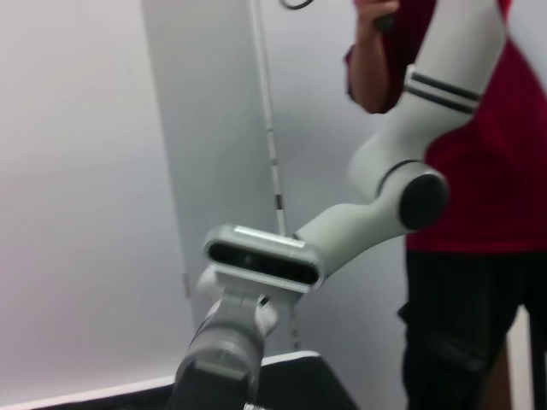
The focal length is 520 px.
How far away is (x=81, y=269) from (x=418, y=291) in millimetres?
552

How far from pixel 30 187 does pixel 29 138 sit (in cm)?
7.0

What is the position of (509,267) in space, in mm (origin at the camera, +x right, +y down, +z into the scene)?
(387, 97, 842)

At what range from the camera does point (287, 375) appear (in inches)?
30.85

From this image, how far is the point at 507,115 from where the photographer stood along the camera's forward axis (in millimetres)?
794

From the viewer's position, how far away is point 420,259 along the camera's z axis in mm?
888

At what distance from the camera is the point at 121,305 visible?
0.803 metres

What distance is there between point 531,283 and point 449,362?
0.188m

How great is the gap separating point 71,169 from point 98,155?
0.044m

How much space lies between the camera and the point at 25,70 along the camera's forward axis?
29.33 inches

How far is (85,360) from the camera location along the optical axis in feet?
2.597

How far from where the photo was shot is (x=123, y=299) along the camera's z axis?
80.3 centimetres

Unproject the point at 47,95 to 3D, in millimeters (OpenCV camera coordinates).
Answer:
(-316, -161, 755)

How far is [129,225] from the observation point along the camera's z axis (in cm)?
80.2

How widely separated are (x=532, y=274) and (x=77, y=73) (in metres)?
0.774

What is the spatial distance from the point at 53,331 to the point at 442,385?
63.0 centimetres

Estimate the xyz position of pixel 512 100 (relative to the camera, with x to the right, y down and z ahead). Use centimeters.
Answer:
(36.7, -16.1, 79.0)

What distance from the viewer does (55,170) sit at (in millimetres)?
769
